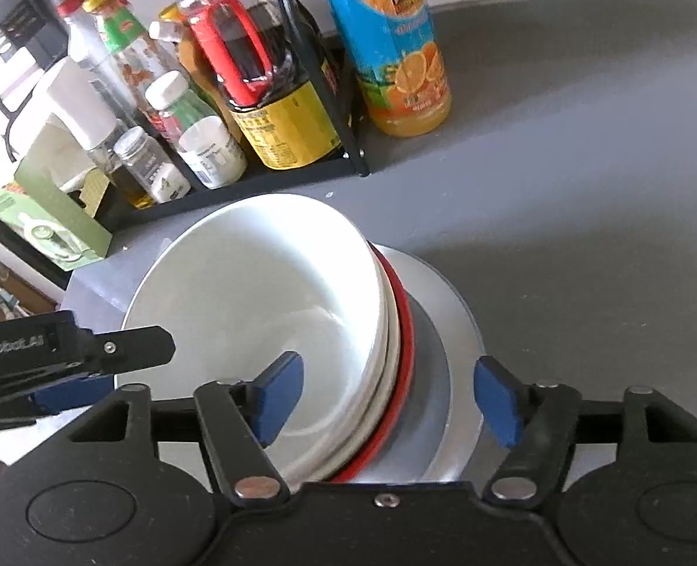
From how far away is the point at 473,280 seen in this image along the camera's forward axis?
309 millimetres

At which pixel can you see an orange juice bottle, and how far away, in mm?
[381, 11], 277 mm

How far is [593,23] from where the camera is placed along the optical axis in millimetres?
386

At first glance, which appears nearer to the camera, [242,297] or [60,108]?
[242,297]

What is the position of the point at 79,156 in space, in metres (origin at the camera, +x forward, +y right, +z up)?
(0.477, -0.358, 0.158)

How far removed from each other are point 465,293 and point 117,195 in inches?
18.59

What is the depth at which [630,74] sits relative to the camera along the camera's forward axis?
34.3cm

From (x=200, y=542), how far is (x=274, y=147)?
36.2 cm

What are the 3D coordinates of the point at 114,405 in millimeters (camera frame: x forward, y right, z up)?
(82, -51, -27)

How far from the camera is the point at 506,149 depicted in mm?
354

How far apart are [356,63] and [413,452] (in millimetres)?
298

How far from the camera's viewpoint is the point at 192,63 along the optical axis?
0.352m

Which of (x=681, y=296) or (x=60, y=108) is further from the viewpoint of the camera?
(x=60, y=108)

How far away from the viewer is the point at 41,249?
47.2 cm

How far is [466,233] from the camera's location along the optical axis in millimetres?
330

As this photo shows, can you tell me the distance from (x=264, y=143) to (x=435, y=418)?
0.272 m

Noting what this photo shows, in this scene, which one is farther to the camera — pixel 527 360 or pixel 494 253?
pixel 494 253

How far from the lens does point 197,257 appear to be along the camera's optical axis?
0.241 meters
